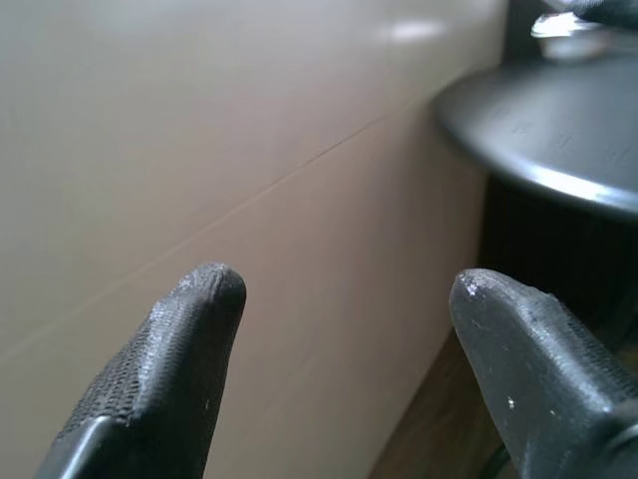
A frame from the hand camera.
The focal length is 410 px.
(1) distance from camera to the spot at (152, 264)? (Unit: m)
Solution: 0.304 m
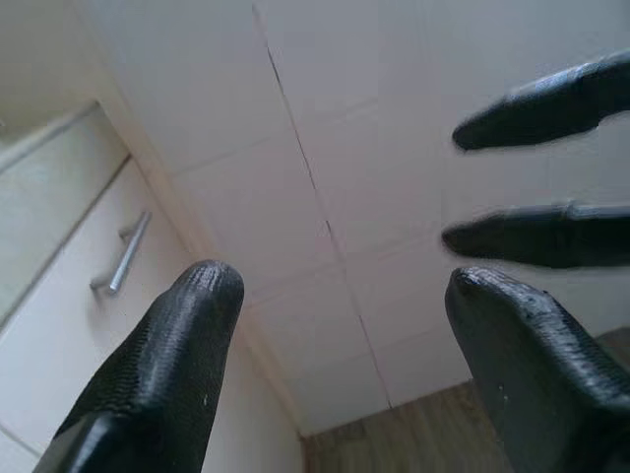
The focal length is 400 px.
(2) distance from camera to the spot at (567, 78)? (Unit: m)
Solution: 0.154 m
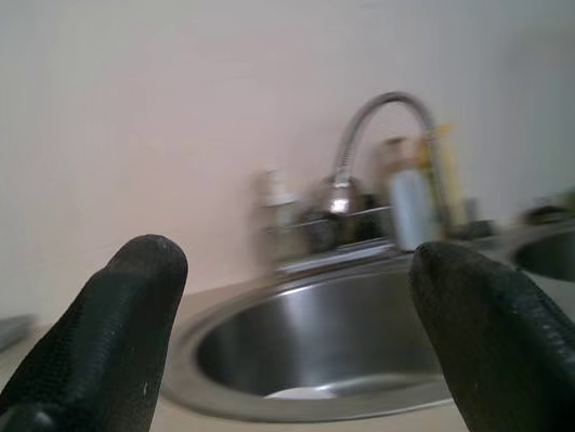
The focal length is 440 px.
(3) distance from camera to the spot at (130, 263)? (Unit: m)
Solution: 0.081 m
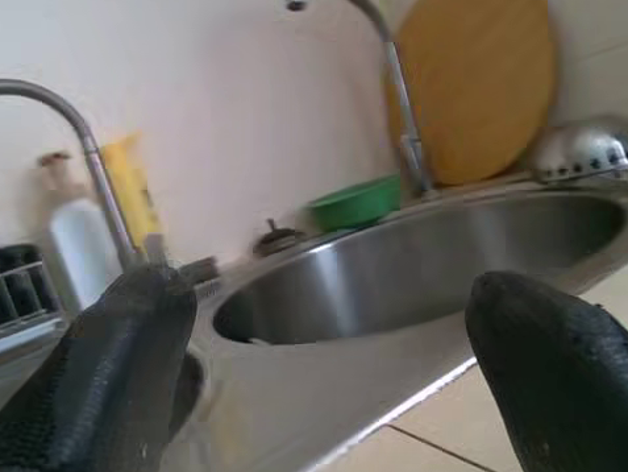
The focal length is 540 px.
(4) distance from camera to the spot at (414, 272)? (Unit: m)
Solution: 0.677 m
